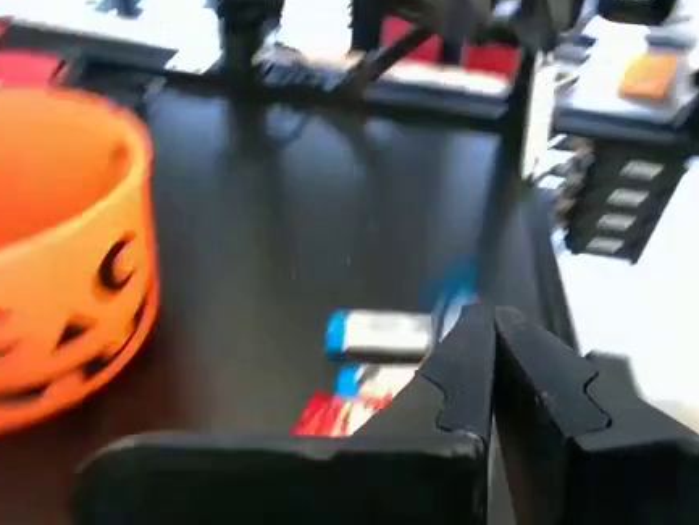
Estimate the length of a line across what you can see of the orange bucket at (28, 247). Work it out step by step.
Real span ≈ 19.6 cm
Edge pixels: (29, 91), (29, 422)
Apparent span = 422 − 91 = 331 px
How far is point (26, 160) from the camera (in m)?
0.330
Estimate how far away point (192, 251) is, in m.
0.425
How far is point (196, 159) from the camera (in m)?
0.527
